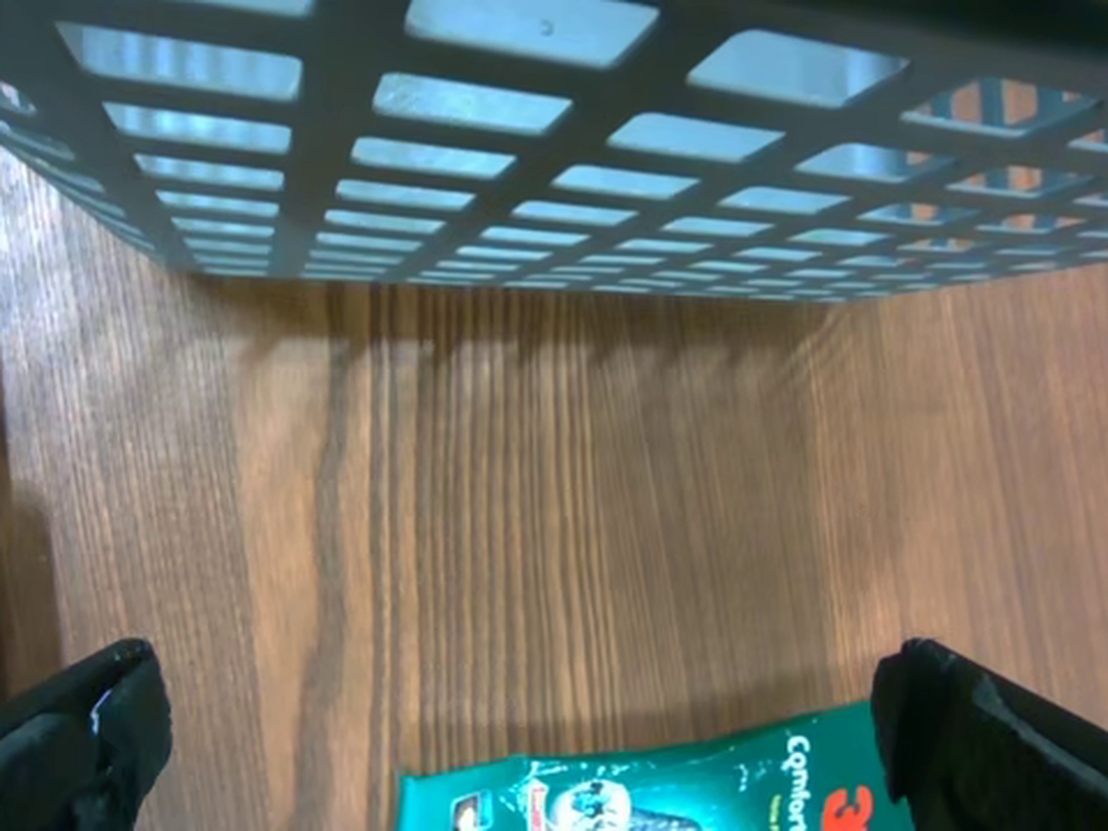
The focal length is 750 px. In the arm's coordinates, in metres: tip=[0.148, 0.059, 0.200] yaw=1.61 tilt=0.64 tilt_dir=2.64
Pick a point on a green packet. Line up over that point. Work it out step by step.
Green packet: at (788, 776)
Going straight down, the gripper lands at: (328, 543)
Offset right in the picture ≈ 0.207 m
Offset up in the picture ≈ -0.109 m
Picture right, in the arm's axes = (cos(yaw), sin(yaw)) = (cos(1.61), sin(1.61)) = (-0.039, 0.999)
Picture up, in the arm's axes = (-sin(yaw), cos(yaw)) = (-0.999, -0.039)
Move = offset right × picture right + offset up × picture up = 0.207 × (-0.039, 0.999) + (-0.109) × (-0.999, -0.039) = (0.101, 0.211) m
New position = tip + move = (0.148, 0.059) + (0.101, 0.211) = (0.249, 0.270) m
Length of the move = √(0.101² + 0.211²) = 0.234 m
Lined up already (within 0.02 m)? 0.234 ≥ 0.02, so no
